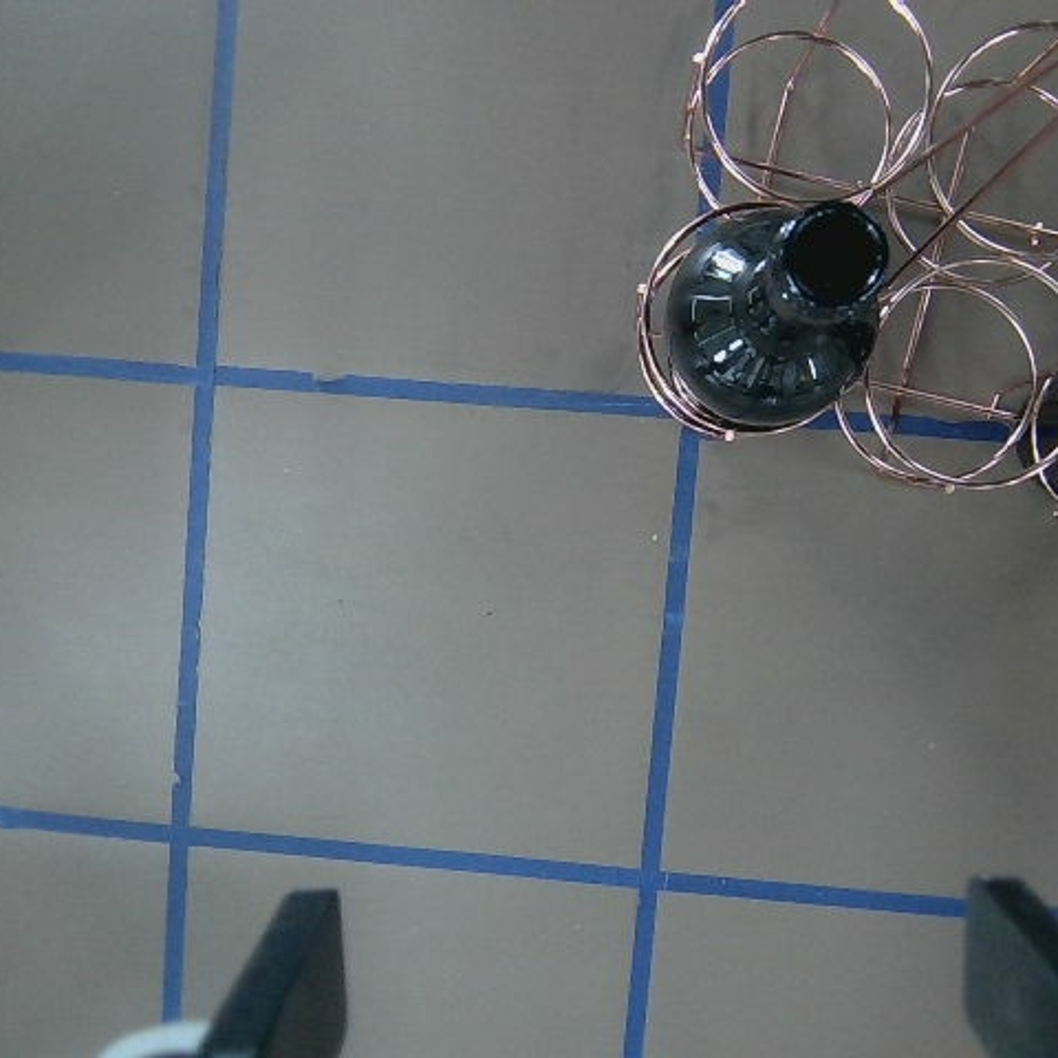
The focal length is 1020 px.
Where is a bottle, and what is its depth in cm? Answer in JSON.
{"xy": [774, 292], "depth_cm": 26.0}
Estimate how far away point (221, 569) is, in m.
0.52
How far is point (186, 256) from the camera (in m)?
0.51
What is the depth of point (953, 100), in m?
0.48
